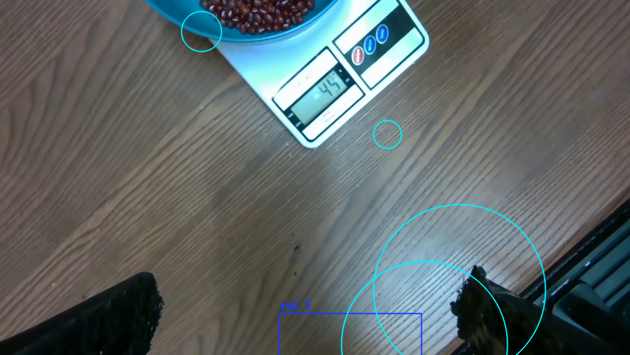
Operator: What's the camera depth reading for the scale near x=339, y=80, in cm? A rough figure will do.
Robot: about 29 centimeters
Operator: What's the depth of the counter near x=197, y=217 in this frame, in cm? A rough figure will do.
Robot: about 32 centimeters
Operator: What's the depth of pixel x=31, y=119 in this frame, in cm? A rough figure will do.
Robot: about 30 centimeters
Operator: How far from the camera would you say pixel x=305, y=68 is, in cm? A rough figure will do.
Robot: about 28 centimeters
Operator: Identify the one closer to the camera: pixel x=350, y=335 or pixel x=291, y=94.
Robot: pixel x=291, y=94
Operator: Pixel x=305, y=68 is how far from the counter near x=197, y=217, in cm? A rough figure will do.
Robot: about 18 centimeters
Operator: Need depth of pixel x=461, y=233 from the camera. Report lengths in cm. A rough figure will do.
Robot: about 33 centimeters
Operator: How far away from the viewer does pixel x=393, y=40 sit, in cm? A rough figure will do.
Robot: about 29 centimeters
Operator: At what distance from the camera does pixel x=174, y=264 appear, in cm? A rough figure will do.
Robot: about 32 centimeters
